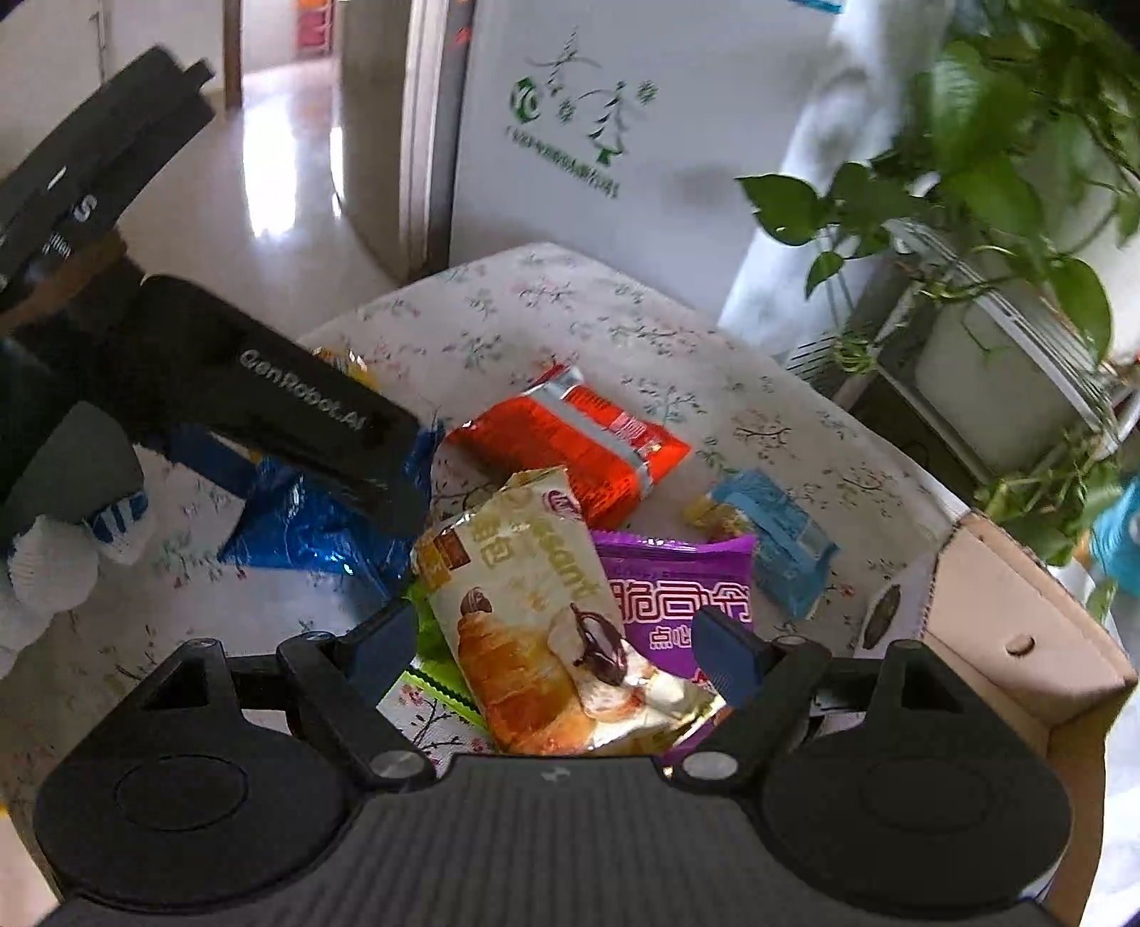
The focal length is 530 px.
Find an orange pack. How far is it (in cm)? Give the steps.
Pixel: (578, 443)
Edges: (505, 399), (646, 495)
Apparent span = √((646 − 505)² + (495 − 399)²) = 171 px
True span ≈ 8.4 cm
Depth = focal length × true span ÷ apparent span = 530 × 8.4 ÷ 171 = 26.0 cm
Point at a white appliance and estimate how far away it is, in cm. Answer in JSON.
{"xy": [606, 129], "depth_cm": 39.9}
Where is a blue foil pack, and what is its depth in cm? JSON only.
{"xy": [314, 528], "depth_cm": 19.1}
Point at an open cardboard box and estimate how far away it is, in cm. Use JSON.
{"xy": [998, 642], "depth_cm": 20.5}
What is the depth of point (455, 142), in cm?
65.9
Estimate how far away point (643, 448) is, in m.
0.255
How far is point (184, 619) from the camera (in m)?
0.188
